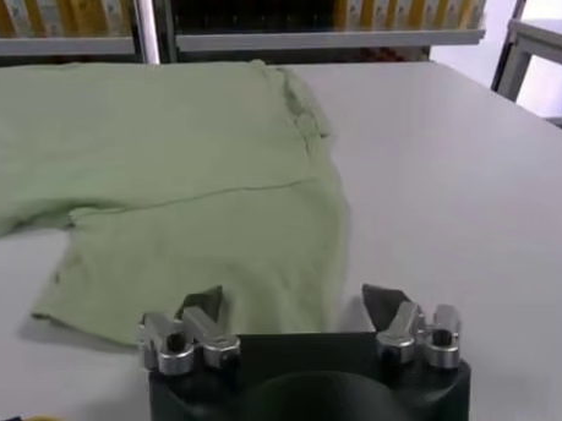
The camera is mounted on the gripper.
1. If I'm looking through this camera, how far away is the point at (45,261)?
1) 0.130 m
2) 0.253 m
2
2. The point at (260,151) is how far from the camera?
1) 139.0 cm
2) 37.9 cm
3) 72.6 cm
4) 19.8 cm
2
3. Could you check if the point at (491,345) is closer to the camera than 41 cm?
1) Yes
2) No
1
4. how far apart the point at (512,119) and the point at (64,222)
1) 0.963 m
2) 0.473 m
2
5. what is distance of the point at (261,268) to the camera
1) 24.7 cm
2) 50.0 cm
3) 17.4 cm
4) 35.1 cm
1
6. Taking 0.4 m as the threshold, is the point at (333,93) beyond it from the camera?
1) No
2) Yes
2
